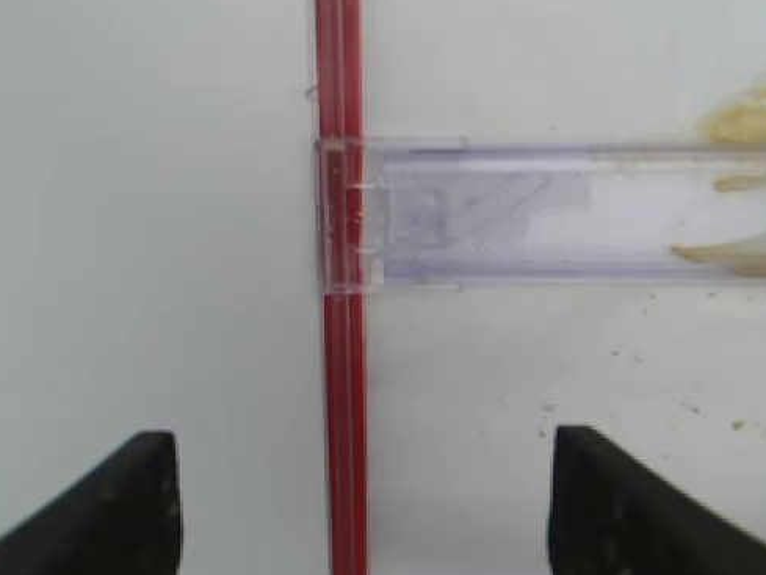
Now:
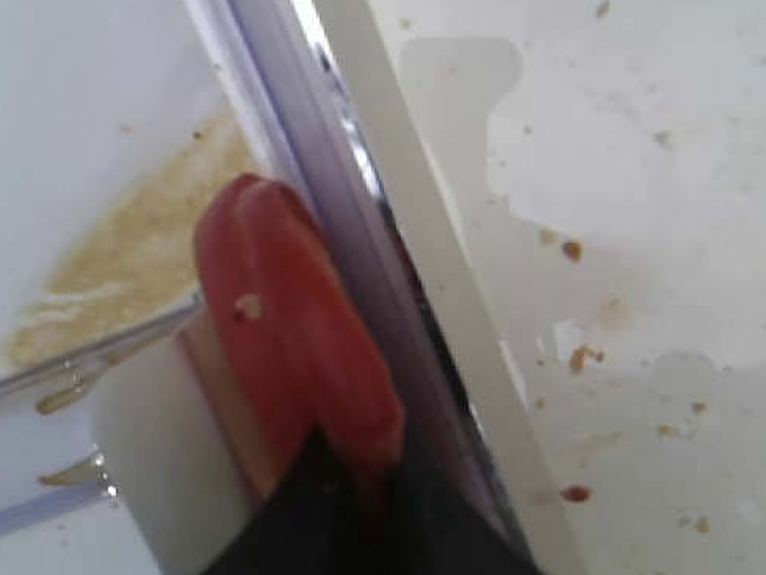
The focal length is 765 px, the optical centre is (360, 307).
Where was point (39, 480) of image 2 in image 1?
[672, 249]
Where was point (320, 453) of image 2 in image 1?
on the gripper
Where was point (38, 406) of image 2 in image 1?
[717, 182]
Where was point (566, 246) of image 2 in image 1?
out of view
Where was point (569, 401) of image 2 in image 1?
out of view
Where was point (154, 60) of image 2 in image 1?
out of view
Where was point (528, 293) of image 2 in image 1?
out of view
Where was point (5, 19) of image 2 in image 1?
out of view
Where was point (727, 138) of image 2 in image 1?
out of view
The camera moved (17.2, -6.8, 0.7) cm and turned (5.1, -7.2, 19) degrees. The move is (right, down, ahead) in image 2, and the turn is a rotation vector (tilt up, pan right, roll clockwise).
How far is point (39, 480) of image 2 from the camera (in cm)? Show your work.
In image 1: (672, 249)
Lens distortion: small
Without the rotation = (672, 249) rotated by (-5.1, 7.2, -19) degrees = (758, 195)
Shift in x = 758 − 39 = 719 px
Pixels from centre = 758 − 360 = 398 px
Depth = (focal length × move right − pixels from centre × move ahead) ÷ shift = (765 × 17.2 − 398 × 0.7) ÷ 719 = (13158 − 278.6) ÷ 719 = 12879.4 ÷ 719 = 17.9 cm
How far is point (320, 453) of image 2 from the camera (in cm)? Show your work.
In image 1: it moves with the camera, so can't triangulate
Depth ≈ 10.6 cm
